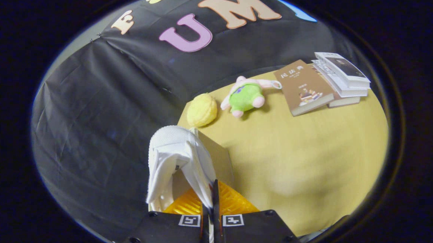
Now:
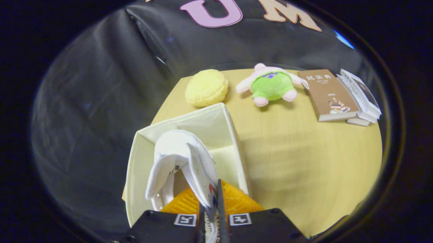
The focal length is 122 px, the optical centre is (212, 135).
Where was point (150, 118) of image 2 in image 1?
hidden
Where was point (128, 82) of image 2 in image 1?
[144, 114]
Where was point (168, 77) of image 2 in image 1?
[177, 104]
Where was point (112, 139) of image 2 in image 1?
[141, 159]
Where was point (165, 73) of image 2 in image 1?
[174, 101]
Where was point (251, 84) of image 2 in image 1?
[229, 101]
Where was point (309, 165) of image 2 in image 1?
[285, 158]
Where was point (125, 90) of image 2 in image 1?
[143, 121]
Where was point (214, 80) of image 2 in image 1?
[203, 104]
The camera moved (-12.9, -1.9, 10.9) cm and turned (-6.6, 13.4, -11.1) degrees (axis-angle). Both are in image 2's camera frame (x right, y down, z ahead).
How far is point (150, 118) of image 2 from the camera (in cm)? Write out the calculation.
Match in image 1: hidden, so can't triangulate
Depth ≈ 66.0 cm
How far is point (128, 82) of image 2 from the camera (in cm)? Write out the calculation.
Match in image 1: (144, 114)
Lens distortion: too large to triangulate
Depth ≈ 48.7 cm
